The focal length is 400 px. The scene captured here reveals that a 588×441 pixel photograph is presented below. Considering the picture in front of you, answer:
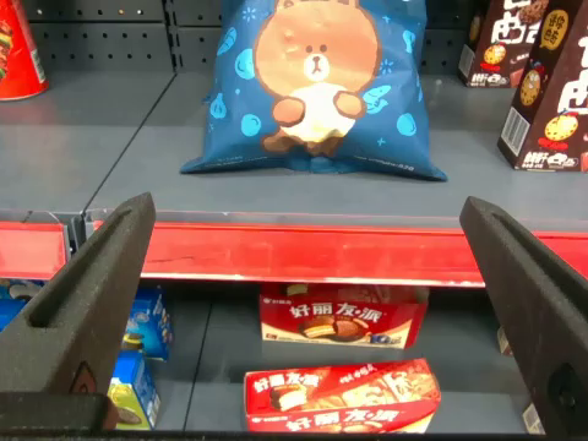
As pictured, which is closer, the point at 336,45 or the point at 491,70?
the point at 336,45

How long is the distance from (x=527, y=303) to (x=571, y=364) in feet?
0.06

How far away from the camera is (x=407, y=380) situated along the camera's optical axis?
523mm

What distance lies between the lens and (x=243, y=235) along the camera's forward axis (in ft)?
0.93

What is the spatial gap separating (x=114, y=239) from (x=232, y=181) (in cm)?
22.1

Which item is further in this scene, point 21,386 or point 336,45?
point 336,45

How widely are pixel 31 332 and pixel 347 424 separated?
0.49 meters

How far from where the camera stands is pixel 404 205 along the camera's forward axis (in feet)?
0.96

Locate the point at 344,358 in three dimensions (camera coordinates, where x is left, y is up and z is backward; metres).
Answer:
(-0.085, -0.231, -0.673)

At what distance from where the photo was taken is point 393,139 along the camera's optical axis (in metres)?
0.29

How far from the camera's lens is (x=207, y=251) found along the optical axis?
0.940ft

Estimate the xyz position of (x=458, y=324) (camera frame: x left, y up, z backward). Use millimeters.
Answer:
(-296, -186, -726)

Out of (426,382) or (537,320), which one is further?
(426,382)

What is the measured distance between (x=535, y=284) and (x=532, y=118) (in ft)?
0.90

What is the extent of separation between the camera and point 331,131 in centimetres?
28.6

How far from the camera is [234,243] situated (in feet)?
0.93

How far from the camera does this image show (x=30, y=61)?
1.416ft

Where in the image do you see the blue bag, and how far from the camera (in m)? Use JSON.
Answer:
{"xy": [314, 85], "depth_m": 0.282}
